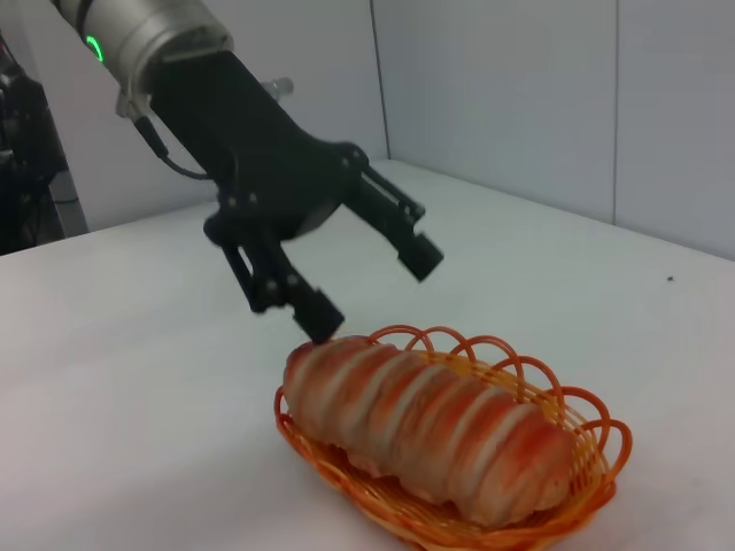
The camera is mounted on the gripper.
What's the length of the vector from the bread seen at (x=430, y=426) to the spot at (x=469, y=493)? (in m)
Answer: 0.031 metres.
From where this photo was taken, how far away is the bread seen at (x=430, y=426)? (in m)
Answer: 0.294 metres.
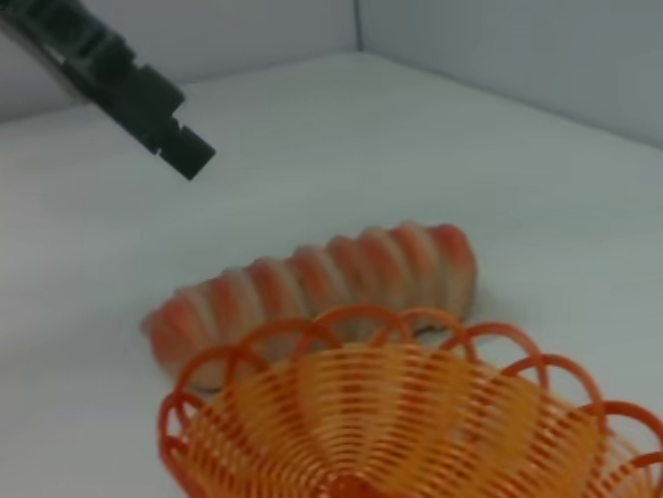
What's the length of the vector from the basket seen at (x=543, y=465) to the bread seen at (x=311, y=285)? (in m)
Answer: 0.133 metres.
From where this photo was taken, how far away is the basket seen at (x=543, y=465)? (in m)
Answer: 0.342 metres.
